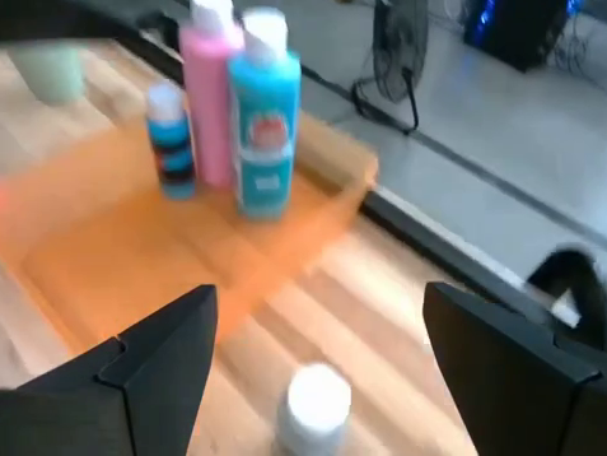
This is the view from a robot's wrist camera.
What forward advance puts the fingertips level with the mint-green cup? [inches] Roughly is fine. Don't use digits. Fourteen inches.
Is the teal bottle at pixel 265,68 beyond where the jaws end up after a 4 inches advance along their pointing direction? Yes or no? Yes.
Checking alignment with the teal bottle at pixel 265,68: does the arm go left or right? Left.
How far are you from the pink bottle at pixel 211,40? Measure from the fingertips. [inches] Roughly is fine. Don't use digits. Nine inches.
Which way is the translucent orange tray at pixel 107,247 from the fingertips, left or right, and how far? [inches] Roughly is fine. Don't use digits. Left: six inches.
